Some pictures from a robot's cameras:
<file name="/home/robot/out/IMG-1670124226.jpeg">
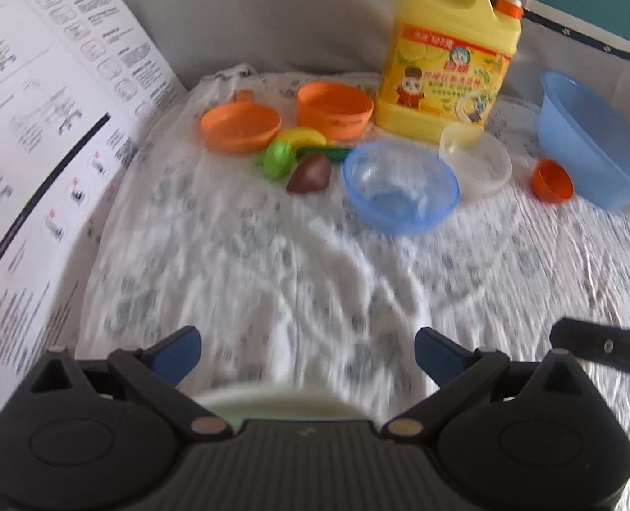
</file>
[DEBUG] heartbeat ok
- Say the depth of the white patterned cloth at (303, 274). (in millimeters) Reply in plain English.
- Estimated at 268 millimeters.
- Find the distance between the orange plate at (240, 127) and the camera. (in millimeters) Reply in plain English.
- Roughly 369 millimeters from the viewpoint.
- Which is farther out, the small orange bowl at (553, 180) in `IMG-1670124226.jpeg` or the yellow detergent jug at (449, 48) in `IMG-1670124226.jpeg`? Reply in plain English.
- The small orange bowl is farther.
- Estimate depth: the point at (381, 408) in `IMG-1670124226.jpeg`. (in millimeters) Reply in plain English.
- Looks like 209 millimeters.
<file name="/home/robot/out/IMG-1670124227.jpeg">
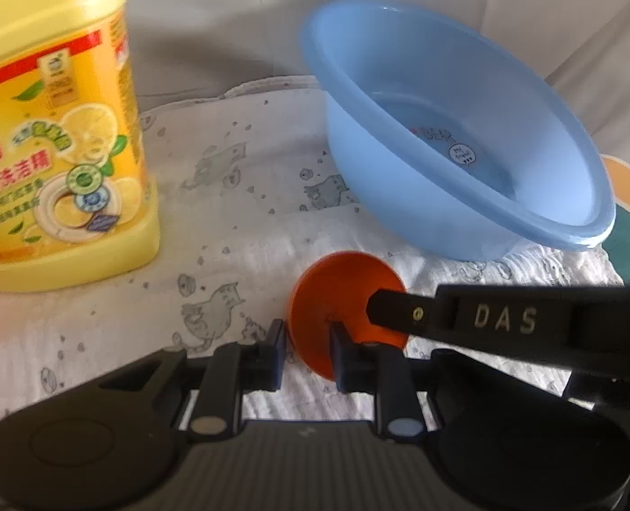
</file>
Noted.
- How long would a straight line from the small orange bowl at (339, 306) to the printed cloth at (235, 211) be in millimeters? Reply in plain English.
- approx 105 millimeters
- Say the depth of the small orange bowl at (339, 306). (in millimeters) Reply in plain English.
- About 157 millimeters.
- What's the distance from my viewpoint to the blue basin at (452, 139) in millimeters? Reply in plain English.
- Its depth is about 311 millimeters.
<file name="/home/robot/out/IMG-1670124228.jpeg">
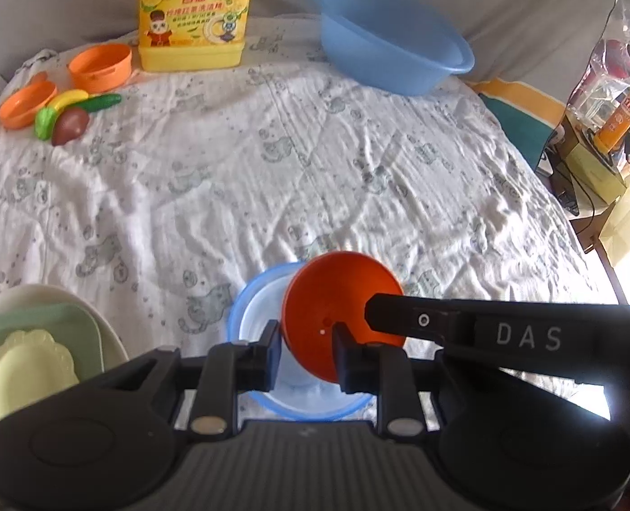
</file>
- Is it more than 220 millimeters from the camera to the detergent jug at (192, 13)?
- Yes
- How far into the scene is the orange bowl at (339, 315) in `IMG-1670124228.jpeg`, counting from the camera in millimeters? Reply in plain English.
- That's 156 millimeters.
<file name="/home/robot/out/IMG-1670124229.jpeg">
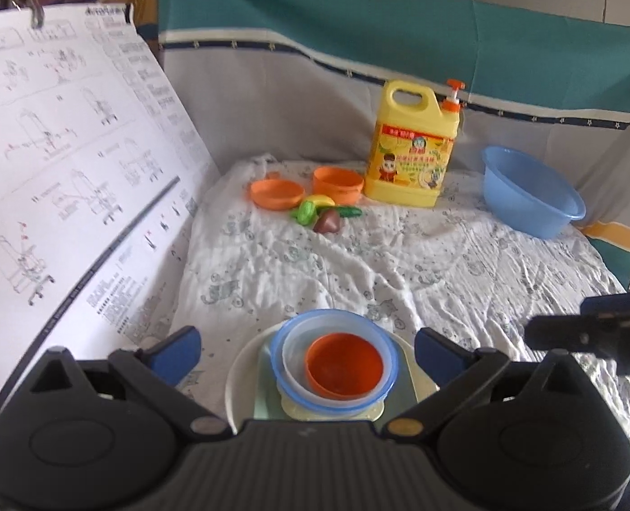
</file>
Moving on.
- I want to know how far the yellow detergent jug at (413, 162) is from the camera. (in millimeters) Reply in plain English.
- About 569 millimeters from the camera.
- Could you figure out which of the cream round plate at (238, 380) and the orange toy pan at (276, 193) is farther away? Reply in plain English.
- That would be the orange toy pan.
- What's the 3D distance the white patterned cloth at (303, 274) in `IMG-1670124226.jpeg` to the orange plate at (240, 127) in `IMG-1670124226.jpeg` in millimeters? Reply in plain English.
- They're about 209 millimeters apart.
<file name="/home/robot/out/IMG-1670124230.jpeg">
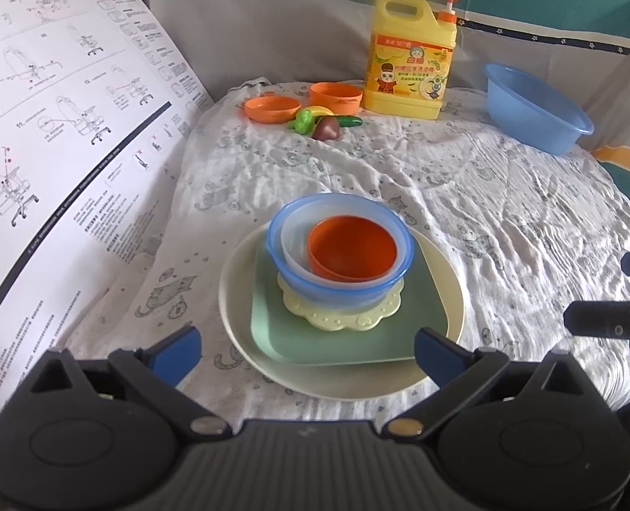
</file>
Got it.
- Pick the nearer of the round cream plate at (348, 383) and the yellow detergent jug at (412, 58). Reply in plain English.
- Going with the round cream plate.
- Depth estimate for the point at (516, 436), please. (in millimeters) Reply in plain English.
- Somewhere near 52 millimeters.
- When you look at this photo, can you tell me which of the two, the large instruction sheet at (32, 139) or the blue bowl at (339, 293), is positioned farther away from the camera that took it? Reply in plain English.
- That's the large instruction sheet.
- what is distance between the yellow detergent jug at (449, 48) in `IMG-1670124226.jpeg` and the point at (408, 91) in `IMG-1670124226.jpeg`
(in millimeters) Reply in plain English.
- Best guess: 74 millimeters.
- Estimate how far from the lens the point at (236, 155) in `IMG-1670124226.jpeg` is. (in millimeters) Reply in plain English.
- Estimated at 342 millimeters.
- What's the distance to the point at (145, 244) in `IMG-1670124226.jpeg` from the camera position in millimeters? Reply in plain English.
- The camera is 272 millimeters from the point at (145, 244) in `IMG-1670124226.jpeg`.
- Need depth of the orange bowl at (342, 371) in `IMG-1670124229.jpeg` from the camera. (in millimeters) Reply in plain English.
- Looks like 275 millimeters.
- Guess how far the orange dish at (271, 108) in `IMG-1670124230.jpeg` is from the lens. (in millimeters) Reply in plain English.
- 522 millimeters.
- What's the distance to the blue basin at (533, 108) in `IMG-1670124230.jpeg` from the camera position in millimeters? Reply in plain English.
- Close to 462 millimeters.
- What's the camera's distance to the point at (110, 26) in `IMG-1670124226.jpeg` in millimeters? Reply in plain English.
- It's roughly 351 millimeters from the lens.
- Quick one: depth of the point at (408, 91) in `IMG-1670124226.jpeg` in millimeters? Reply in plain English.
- 350 millimeters, roughly.
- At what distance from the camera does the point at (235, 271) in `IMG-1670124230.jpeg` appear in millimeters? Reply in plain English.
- Looks like 261 millimeters.
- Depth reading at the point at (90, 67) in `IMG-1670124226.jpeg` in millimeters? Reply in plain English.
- It's roughly 315 millimeters from the lens.
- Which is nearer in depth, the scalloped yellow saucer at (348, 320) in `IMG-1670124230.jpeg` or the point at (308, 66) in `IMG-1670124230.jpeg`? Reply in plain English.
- Closer: the scalloped yellow saucer at (348, 320) in `IMG-1670124230.jpeg`
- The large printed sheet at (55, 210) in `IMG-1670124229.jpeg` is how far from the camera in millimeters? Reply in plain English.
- 292 millimeters, roughly.
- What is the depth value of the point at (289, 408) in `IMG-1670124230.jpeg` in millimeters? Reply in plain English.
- Depth: 196 millimeters.
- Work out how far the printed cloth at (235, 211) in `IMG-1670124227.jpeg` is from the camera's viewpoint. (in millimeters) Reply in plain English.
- Around 221 millimeters.
